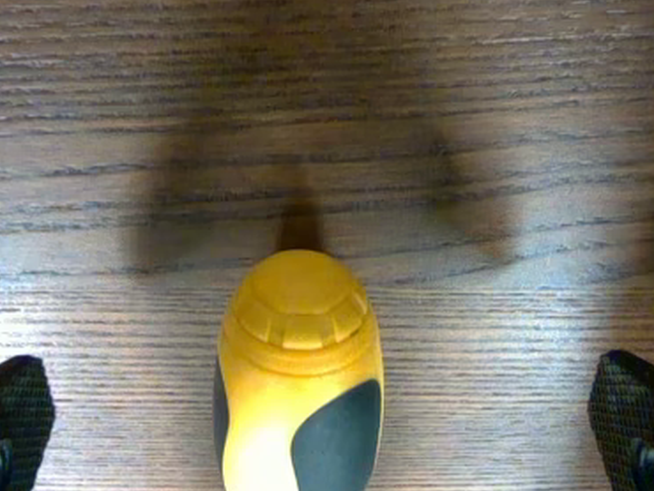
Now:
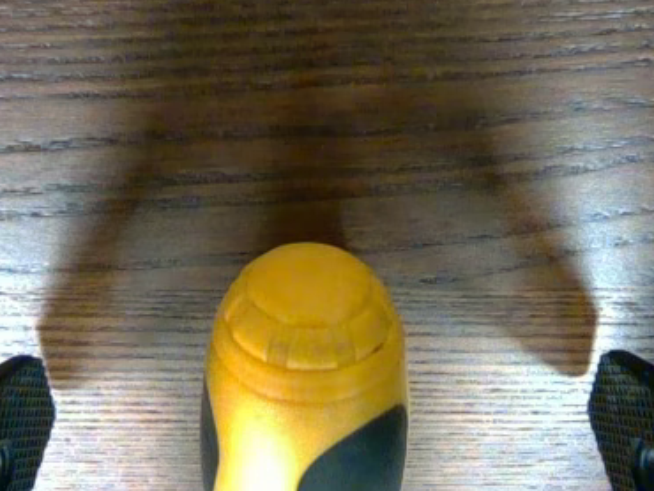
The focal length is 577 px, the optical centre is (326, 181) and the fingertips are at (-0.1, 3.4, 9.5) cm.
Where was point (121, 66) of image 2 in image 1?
[149, 107]
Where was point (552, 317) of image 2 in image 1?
[507, 311]
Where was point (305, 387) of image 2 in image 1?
[297, 363]
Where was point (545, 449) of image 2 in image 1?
[505, 426]
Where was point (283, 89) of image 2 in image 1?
[280, 125]
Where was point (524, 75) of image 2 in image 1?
[475, 113]
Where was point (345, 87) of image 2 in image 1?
[330, 123]
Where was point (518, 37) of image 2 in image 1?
[470, 84]
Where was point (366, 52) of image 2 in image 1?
[347, 95]
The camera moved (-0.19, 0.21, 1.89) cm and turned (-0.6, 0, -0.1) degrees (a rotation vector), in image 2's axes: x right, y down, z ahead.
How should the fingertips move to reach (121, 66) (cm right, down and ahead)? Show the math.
Match in image 1: (149, 107)
Lens distortion: small
Corrected for the turn = (149, 107) rotated by (0.6, 0, 0.1) degrees = (149, 101)
Disparity in y = 101 - 66 = 35 px
Pixels from centre = 101 - 181 = -80 px
Depth = (focal length × move down - pixels from centre × move ahead) / disparity = (577 × 0.21 - (-80) × 1.89) / 35 = (121.17 - (-151.2)) / 35 = 272.37 / 35 = 7.8 cm
Right of the camera = (x - centre x) × depth / focal length = (121 - 326) × 7.8 / 577 = -2.8 cm
Down from the camera = (y - centre y) × depth / focal length = (66 - 181) × 7.8 / 577 = -1.6 cm
From the fingertips = (right, down, depth) - fingertips = (-2.8, -1.6, 7.8) - (-0.1, 3.4, 9.5) = (-2.7, -5.0, -1.7) cm
If I closed now, would that point be between the fingertips? no
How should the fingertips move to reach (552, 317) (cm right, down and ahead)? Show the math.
Match in image 1: (507, 311)
Lens distortion: small
Corrected for the turn = (507, 311) rotated by (0.6, 0, 0.1) degrees = (506, 305)
Disparity in x = 506 - 552 = -46 px
Pixels from centre = 506 - 326 = 180 px
Depth = (focal length × move right - pixels from centre × move ahead) / disparity = (577 × (-0.19) - 180 × 1.89) / (-46) = (-109.63 - 340.2) / (-46) = -449.83 / (-46) = 9.8 cm
Right of the camera = (x - centre x) × depth / focal length = (552 - 326) × 9.8 / 577 = 3.8 cm
Down from the camera = (y - centre y) × depth / focal length = (317 - 181) × 9.8 / 577 = 2.3 cm
From the fingertips = (right, down, depth) - fingertips = (3.8, 2.3, 9.8) - (-0.1, 3.4, 9.5) = (3.9, -1.1, 0.3) cm
If I closed now, would that point be between the fingertips? maybe
